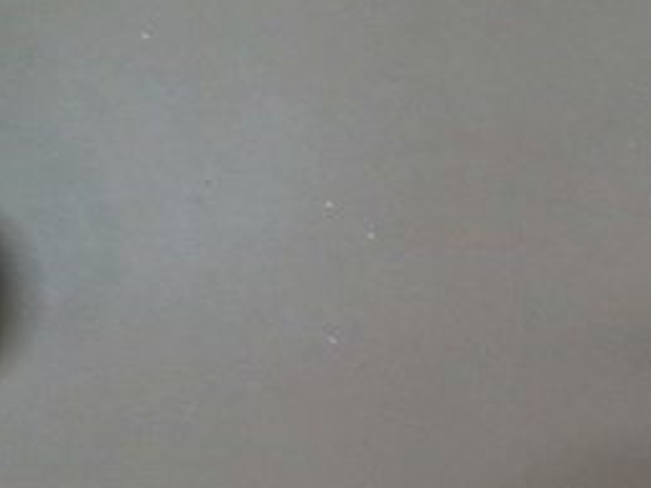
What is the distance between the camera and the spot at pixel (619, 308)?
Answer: About 61.6 cm.
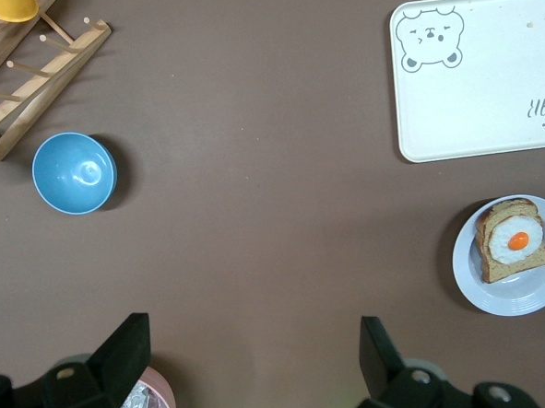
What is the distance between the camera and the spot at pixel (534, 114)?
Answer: About 61.0 cm.
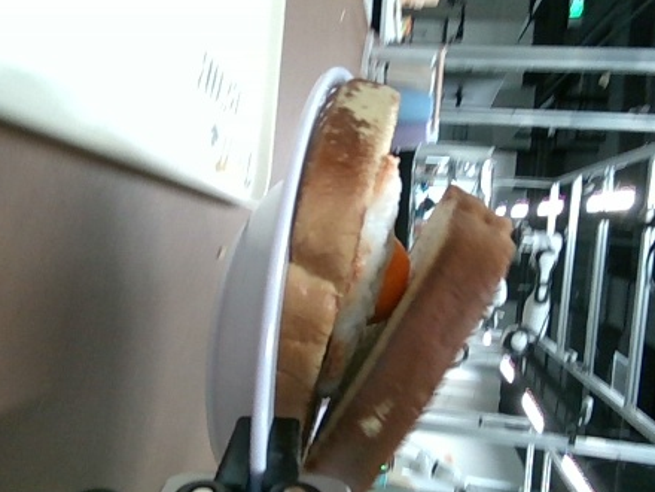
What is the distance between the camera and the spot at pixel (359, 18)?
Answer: About 114.4 cm.
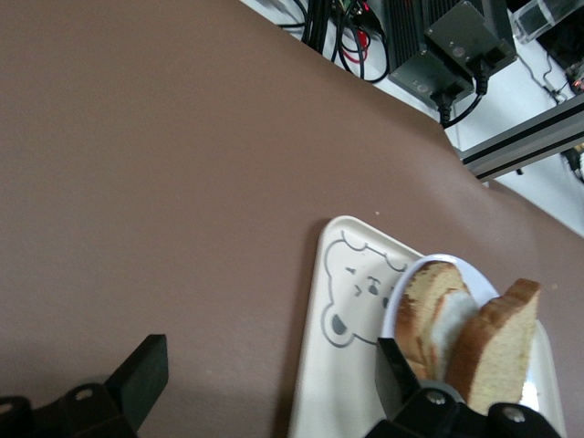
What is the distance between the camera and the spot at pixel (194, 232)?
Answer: About 24.5 cm.
